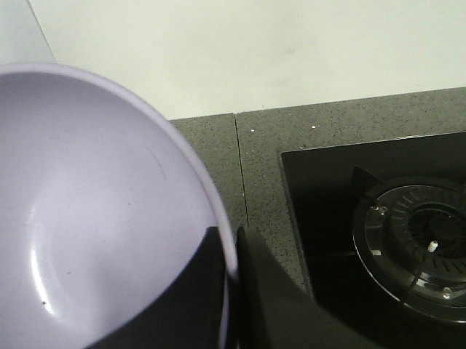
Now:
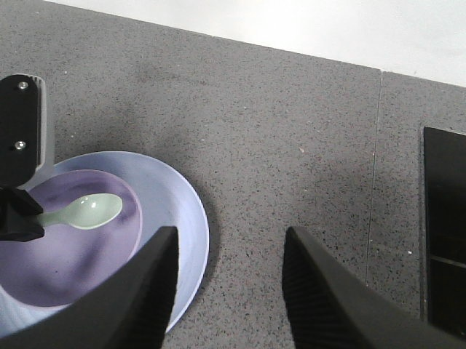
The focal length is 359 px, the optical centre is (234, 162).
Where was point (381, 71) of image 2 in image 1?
[235, 114]
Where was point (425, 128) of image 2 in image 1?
[283, 153]
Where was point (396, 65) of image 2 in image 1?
[244, 105]
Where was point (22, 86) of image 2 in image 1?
moved
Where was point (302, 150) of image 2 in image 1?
hidden
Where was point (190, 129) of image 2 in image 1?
hidden
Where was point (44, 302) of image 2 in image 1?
out of view
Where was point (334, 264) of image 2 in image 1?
on the gripper
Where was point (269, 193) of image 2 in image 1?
hidden
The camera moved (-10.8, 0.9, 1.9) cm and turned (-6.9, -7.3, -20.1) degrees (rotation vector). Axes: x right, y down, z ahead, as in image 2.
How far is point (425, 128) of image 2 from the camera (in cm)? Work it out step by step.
Same point in image 1: (283, 153)
Lens distortion: small
Without the rotation = (283, 153) rotated by (6.9, 7.3, 20.1) degrees = (338, 136)
Parallax in x = 338 - 425 = -87 px
Pixels from centre = 338 - 234 = 104 px
Depth = (focal length * move right - pixels from centre * move ahead) / parallax = (359 * (-10.8) - 104 * 1.9) / (-87) = (-3877.2 - 197.6) / (-87) = -4074.8 / (-87) = 46.8 cm
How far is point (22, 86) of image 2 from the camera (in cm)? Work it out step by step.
Same point in image 1: it moved, so can't triangulate
Depth by eye ≈ 22.1 cm
